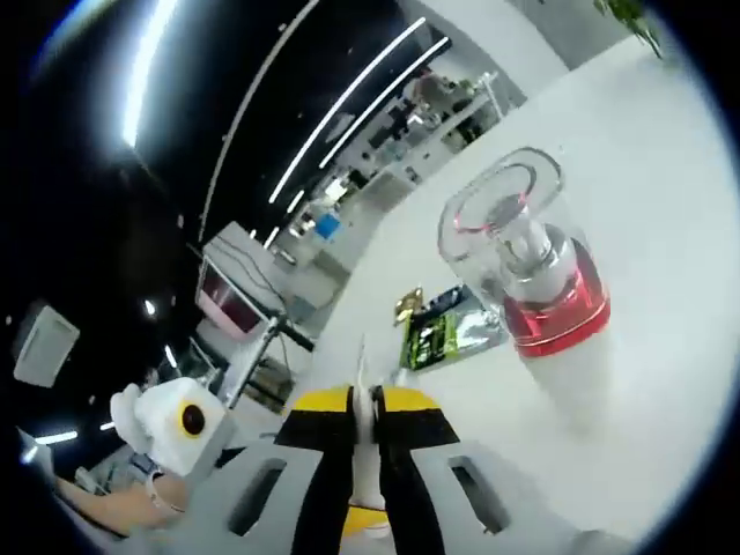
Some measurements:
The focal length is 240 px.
Behind the sachets at (x=445, y=330), at a greater camera distance, sits pixel (x=312, y=157), by 400 centimeters.
Behind pixel (x=526, y=378), at a greater camera distance, sits pixel (x=286, y=260), by 409 centimeters.
Behind pixel (x=185, y=127), at a greater camera distance, sits pixel (x=317, y=91), by 123 centimeters.
Behind pixel (x=436, y=369), at a greater camera distance, sits pixel (x=404, y=303), by 17 centimeters.
